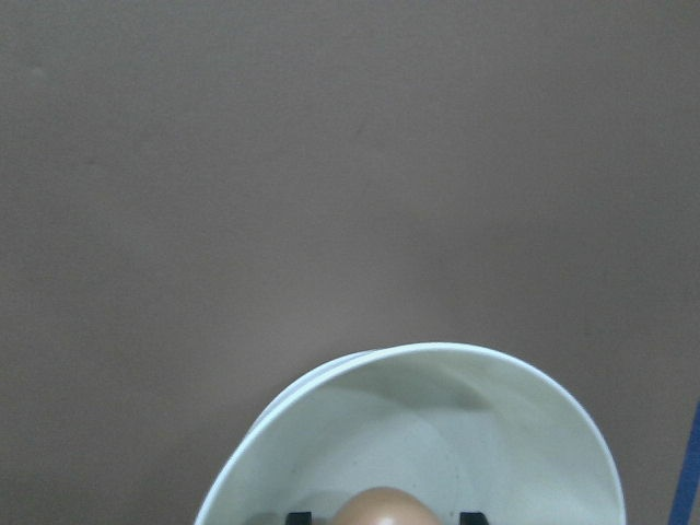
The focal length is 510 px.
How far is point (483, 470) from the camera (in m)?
0.18
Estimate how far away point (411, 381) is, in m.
0.17
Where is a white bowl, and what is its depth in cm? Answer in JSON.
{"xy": [461, 426], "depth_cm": 17.7}
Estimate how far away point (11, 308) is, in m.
0.14
